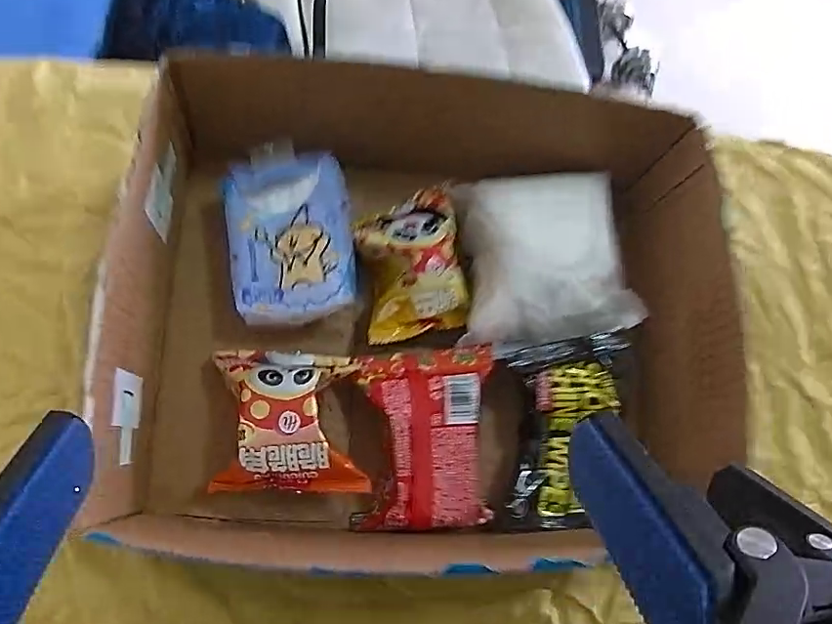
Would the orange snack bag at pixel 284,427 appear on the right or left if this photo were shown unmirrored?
Left.
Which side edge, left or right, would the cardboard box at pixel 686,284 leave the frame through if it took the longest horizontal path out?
Left.
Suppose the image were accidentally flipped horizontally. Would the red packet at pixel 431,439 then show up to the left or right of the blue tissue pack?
Left.
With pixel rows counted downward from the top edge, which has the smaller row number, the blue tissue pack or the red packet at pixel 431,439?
The blue tissue pack.
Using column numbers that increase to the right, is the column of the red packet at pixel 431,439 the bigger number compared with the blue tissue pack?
Yes.
